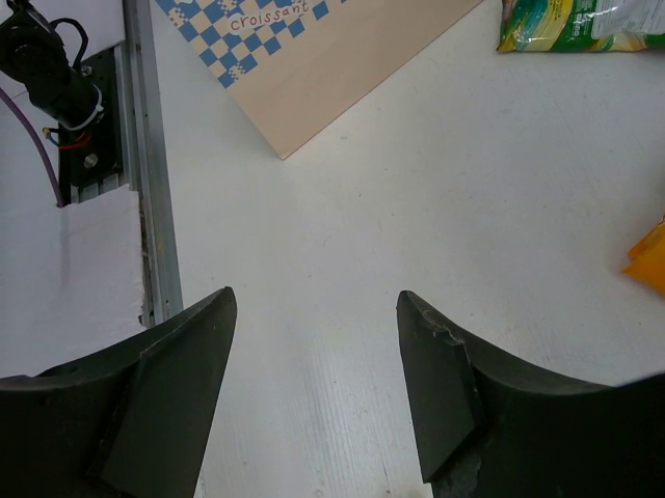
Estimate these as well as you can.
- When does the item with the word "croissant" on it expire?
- I can't tell its expiry date from this photo.
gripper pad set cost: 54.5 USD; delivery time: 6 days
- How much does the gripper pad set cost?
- The gripper pad set costs 54.5 USD.
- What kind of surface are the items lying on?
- They are lying on a plain, pale white or grey flat surface.
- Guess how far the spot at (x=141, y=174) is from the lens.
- 47.5 centimetres
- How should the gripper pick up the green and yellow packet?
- Gently, without crushing or tearing it.
